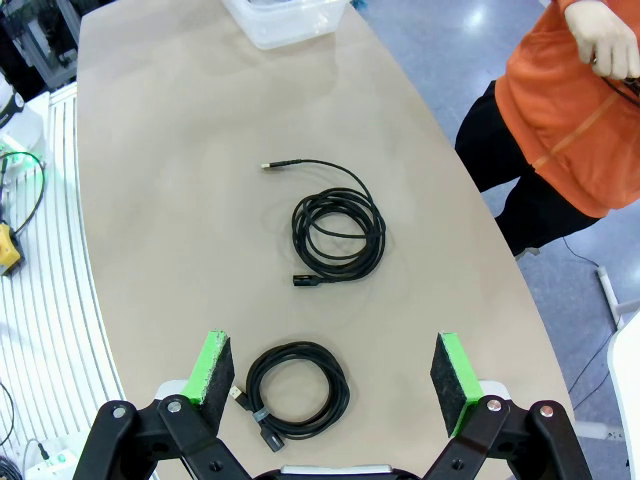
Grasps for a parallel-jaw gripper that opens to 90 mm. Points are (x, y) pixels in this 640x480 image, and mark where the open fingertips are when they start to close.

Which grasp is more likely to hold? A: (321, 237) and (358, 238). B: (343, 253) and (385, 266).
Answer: B

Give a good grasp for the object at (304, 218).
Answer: [[338, 221], [341, 255]]

